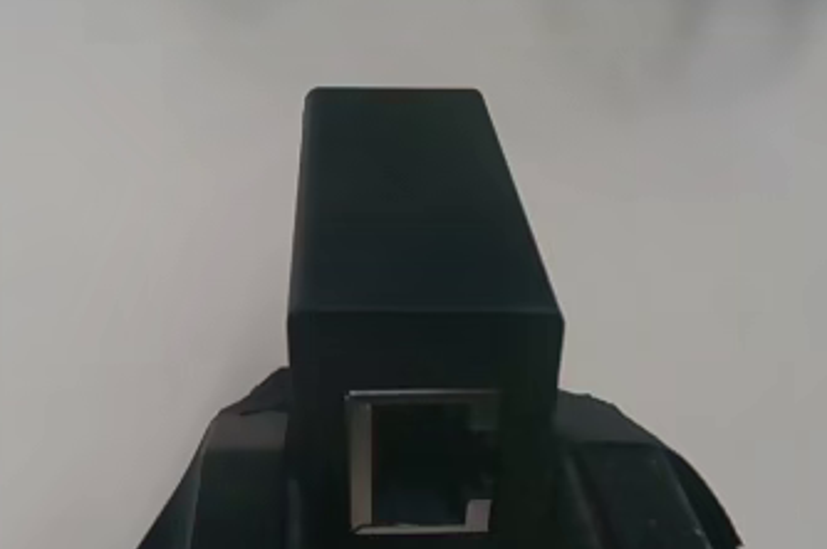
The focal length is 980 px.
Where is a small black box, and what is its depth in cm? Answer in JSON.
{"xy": [422, 315], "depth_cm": 6.9}
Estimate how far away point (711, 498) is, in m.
0.07
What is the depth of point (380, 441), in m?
0.07
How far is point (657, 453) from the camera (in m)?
0.07
